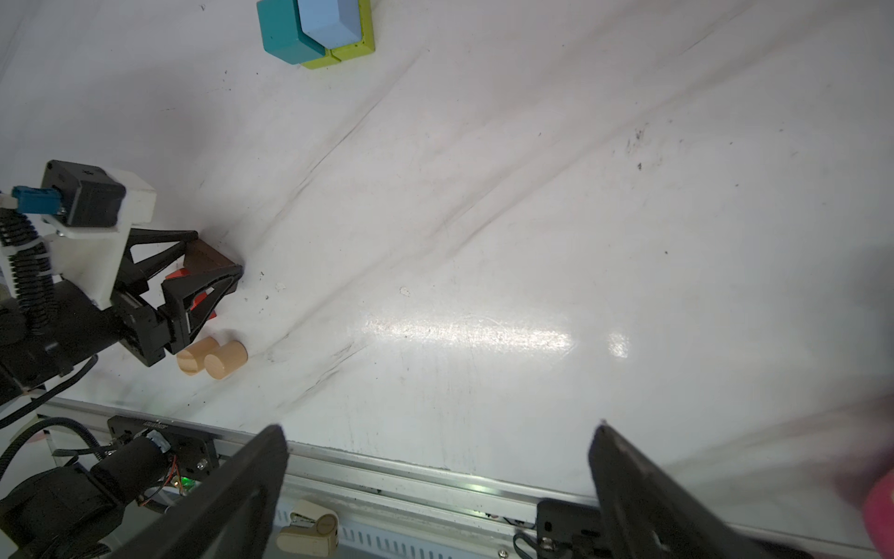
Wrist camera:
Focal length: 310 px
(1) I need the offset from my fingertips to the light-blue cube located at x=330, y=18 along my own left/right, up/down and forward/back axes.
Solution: That's 2.6 inches to the left, 5.1 inches up and 7.4 inches forward.
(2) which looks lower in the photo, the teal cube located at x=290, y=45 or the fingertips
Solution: In the photo, the fingertips appear lower than the teal cube located at x=290, y=45.
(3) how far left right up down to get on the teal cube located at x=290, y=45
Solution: Shift 3.9 inches to the left and 4.6 inches up.
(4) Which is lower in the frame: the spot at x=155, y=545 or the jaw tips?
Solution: The spot at x=155, y=545 is lower in the frame.
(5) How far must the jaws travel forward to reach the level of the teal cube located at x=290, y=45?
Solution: About 7.8 inches along the axis.
